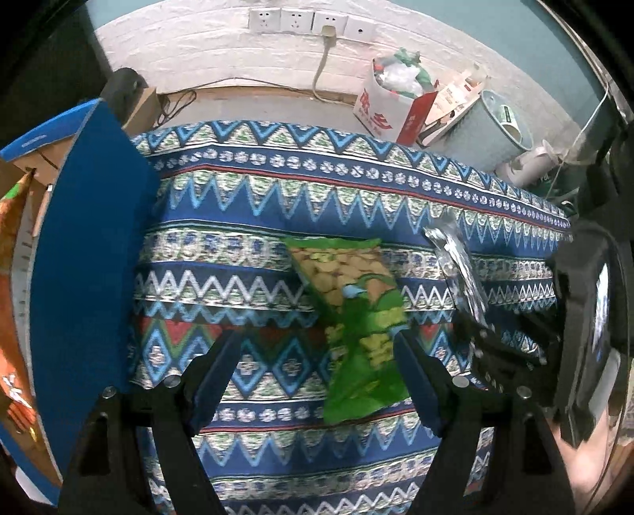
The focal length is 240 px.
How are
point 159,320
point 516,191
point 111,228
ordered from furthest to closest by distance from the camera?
point 516,191
point 159,320
point 111,228

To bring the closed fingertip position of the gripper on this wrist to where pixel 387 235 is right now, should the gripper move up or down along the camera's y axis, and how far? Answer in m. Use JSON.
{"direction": "up", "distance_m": 0.062}

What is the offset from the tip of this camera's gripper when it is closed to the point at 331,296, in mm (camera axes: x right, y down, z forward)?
(10, -16, 18)

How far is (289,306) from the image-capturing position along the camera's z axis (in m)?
0.183

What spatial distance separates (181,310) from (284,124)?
0.180m

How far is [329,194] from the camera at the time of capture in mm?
203

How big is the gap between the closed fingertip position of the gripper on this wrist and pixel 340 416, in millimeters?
62

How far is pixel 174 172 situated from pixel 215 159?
40 millimetres

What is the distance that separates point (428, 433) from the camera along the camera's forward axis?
0.595 ft

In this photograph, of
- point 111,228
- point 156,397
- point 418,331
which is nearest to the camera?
point 156,397

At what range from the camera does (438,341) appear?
20.9 centimetres

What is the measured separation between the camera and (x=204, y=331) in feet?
0.517

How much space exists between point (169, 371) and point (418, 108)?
690 millimetres

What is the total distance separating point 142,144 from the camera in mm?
177

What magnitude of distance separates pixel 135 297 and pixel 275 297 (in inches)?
4.63

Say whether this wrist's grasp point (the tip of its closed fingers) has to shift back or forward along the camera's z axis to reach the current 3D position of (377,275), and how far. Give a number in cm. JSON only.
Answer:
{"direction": "forward", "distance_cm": 2.2}

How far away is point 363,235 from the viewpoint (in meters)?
0.208

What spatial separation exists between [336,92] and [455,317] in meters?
0.791

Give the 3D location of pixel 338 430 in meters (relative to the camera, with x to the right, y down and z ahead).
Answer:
(0.019, 0.139, 0.171)

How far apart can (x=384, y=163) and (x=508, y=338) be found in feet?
0.843

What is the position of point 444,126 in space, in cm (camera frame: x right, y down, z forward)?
(41.8, -45.1, 61.0)

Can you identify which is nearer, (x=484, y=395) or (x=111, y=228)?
(x=484, y=395)

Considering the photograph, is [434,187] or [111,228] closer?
[111,228]

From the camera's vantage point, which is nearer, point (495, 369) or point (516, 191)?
point (495, 369)

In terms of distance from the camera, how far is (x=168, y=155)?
179 mm

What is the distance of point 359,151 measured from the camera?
0.203m

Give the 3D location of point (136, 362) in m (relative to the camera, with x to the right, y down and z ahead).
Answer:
(-0.143, 0.077, 0.144)
